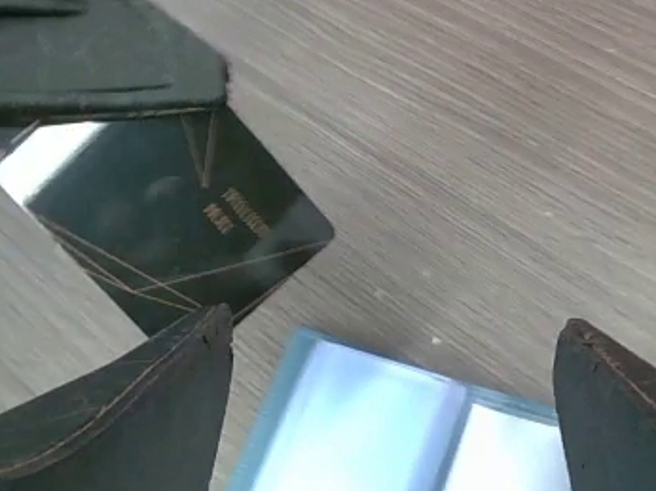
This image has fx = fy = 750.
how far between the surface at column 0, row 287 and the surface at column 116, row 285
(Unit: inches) Roughly 9.2 inches.
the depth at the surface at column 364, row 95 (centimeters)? Roughly 38.1 centimeters.
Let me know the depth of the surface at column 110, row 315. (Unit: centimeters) Roughly 36.6 centimeters.
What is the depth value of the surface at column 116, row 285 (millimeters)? Roughly 182 millimeters.
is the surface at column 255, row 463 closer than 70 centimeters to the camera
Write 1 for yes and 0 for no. 1
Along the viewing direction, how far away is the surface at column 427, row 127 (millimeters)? Roughly 364 millimeters.
